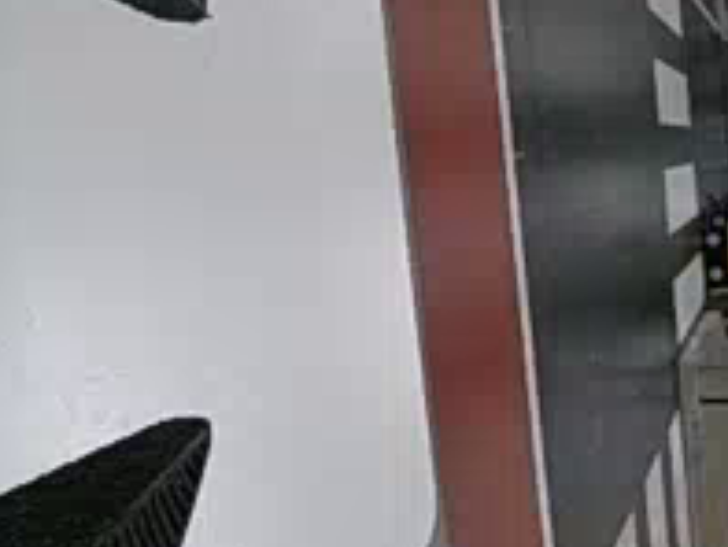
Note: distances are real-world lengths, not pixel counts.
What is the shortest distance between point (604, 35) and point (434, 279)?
294.3cm

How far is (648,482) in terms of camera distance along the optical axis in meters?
5.111

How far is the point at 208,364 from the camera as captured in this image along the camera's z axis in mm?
436

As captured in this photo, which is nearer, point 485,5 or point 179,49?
point 179,49

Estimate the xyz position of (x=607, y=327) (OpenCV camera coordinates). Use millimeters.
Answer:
(1364, 307, 4378)

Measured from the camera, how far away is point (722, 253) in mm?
8384

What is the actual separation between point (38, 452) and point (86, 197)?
0.107 meters

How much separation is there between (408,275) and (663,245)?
6.035 metres

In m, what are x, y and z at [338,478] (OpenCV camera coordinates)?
(-0.014, 0.129, 0.529)

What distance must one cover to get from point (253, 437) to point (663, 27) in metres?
7.301

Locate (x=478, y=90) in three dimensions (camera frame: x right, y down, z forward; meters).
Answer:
(0.418, -0.669, 2.885)

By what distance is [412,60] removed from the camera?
7.982 feet

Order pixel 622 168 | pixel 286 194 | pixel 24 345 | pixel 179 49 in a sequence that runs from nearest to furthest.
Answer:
1. pixel 24 345
2. pixel 179 49
3. pixel 286 194
4. pixel 622 168

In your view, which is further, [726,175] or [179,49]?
[726,175]

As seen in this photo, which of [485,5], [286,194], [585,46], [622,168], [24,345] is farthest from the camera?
[622,168]

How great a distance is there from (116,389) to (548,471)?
3.218 m

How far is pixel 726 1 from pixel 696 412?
22.272ft

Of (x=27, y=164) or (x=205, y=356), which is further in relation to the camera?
(x=205, y=356)

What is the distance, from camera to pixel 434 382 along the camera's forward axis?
2.454m

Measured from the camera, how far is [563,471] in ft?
11.641

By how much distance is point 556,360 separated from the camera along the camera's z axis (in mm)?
3530

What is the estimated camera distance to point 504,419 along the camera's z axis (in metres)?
2.953

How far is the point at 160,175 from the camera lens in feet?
1.354
